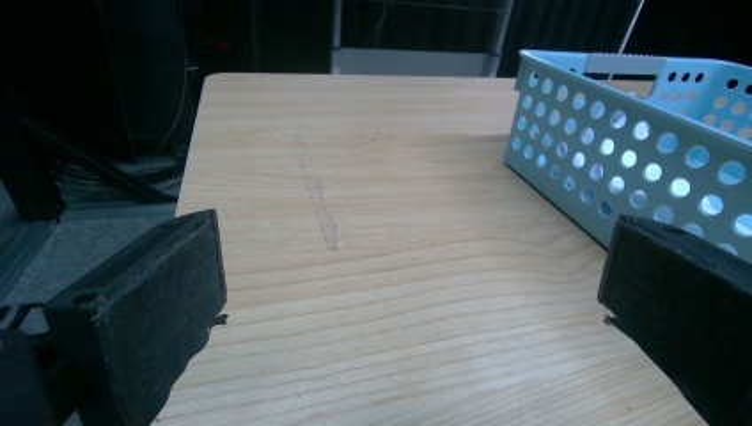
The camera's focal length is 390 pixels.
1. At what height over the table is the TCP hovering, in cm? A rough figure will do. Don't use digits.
Seven centimetres.
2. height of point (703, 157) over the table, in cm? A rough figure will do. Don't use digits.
Seven centimetres.
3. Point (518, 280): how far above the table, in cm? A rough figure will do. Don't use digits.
Zero centimetres.
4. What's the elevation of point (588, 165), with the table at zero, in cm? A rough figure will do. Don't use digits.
Four centimetres.
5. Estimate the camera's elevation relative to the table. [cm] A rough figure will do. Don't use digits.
Thirteen centimetres.
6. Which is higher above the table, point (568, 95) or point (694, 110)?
Point (568, 95).
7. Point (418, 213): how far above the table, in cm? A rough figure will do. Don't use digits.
Zero centimetres.
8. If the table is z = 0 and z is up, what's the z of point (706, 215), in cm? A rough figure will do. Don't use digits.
Five centimetres.
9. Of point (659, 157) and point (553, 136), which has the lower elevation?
Point (553, 136).
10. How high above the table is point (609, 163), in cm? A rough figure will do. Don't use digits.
Five centimetres.
